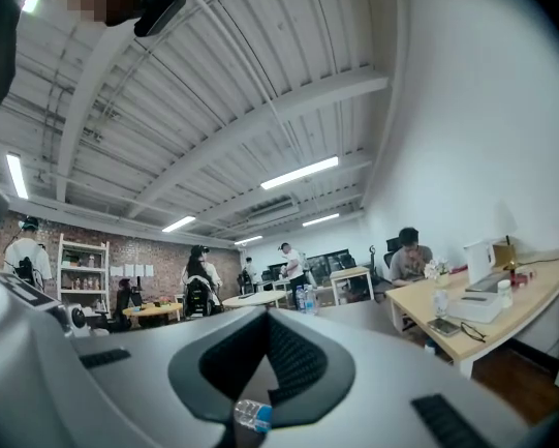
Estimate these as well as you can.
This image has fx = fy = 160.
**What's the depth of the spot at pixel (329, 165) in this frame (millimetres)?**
It's roughly 2193 millimetres from the lens.

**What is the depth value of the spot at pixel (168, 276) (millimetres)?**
Around 3826 millimetres.

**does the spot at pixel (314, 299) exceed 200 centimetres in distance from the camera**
No

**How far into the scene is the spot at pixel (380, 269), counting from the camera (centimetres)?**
It's 462.5 centimetres away.

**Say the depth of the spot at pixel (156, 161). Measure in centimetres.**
205.4 centimetres.

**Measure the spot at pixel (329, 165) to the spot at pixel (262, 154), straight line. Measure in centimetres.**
Somewhere around 115.5 centimetres.

